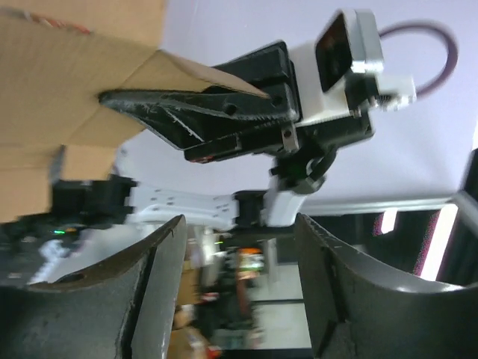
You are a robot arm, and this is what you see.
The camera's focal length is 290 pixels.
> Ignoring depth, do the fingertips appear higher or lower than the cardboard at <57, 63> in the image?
lower
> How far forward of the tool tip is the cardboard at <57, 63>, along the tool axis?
59 mm
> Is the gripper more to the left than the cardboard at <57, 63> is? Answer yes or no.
no
